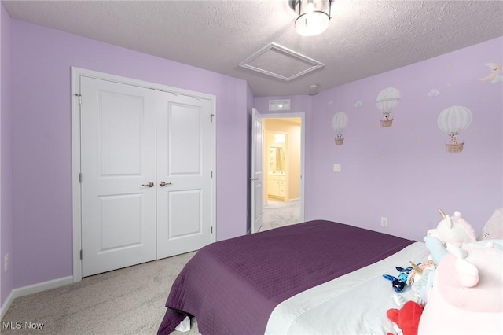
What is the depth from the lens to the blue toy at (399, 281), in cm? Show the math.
Opposite edges: (391, 286), (412, 268)
True size across the line of sight ≈ 12.7 cm
Size in the image = √((412 - 391)² + (286 - 268)²) = 28 px
Focal length ≈ 220 px
Depth = focal length · true size / size in the image = 220 · 12.7 / 28 = 99.8 cm
